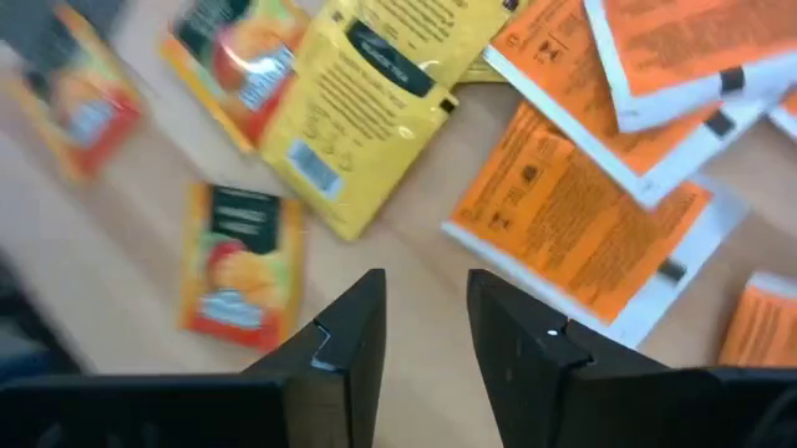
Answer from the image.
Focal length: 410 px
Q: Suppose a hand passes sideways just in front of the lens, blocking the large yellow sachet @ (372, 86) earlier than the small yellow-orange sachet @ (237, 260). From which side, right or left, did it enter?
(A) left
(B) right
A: B
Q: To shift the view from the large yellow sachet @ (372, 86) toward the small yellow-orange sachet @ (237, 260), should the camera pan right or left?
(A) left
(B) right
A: A
